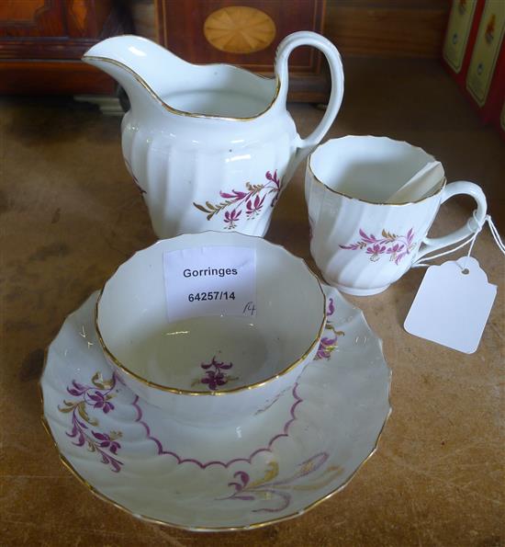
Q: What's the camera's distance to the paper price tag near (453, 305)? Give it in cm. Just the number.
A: 40.1
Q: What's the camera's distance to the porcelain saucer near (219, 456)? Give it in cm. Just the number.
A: 32.3
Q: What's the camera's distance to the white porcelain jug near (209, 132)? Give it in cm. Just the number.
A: 37.2
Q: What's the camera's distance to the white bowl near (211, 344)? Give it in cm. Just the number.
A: 37.4
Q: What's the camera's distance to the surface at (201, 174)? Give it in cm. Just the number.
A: 37.6
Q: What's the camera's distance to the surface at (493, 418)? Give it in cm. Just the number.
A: 36.1
